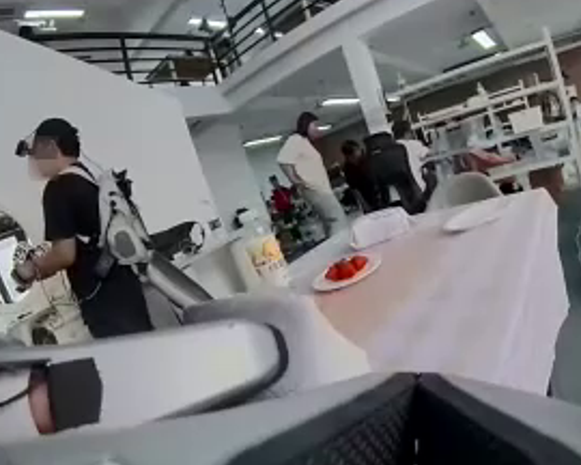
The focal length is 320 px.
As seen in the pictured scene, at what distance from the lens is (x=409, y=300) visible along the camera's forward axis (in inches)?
17.37

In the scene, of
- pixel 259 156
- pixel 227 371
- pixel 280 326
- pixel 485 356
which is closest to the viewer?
pixel 227 371

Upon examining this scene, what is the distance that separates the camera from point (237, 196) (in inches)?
217.30

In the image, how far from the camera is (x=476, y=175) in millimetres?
1101

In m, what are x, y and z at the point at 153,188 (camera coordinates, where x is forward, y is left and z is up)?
(2.480, 1.006, 0.305)

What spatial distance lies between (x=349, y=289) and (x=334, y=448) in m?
0.52

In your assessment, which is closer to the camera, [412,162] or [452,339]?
[452,339]

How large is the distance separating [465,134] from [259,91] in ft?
9.38

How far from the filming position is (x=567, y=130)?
225.1cm

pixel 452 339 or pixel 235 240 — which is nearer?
pixel 452 339

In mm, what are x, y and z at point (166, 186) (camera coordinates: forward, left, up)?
(2582, 947, 335)

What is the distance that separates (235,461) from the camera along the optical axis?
0.210 ft

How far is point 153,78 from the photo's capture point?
15.419ft

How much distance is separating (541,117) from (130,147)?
3512 mm

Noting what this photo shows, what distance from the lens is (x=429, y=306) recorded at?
0.40 m

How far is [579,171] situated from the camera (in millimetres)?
2391

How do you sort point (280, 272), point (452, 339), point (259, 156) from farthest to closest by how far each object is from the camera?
point (259, 156)
point (280, 272)
point (452, 339)

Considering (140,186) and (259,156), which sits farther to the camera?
(259,156)

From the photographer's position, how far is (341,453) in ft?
0.24

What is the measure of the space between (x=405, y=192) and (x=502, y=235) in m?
2.38

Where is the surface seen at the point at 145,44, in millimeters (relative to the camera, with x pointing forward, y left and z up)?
(4422, 2231, 2554)

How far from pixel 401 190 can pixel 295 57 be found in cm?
231.7

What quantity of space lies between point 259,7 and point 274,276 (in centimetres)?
498.0
